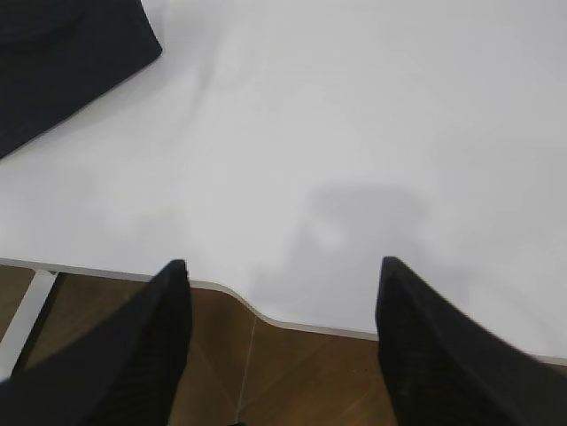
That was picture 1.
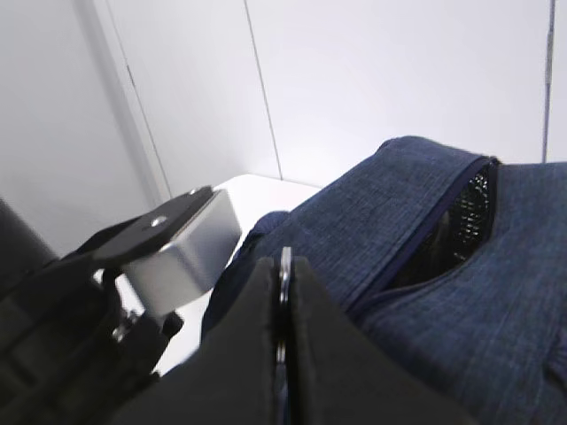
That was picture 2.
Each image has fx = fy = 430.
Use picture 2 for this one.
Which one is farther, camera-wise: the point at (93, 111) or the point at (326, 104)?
The point at (93, 111).
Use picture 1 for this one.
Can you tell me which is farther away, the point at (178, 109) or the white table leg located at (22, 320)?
The white table leg located at (22, 320).
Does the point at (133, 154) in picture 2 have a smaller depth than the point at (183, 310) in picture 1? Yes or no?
No.
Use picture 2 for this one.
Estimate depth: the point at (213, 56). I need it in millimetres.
~777 millimetres.
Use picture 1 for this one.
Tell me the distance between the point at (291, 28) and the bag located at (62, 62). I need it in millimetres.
~271 millimetres.
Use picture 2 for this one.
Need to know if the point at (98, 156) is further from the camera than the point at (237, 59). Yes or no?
Yes.
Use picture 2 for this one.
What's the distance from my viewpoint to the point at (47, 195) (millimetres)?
~933 millimetres.
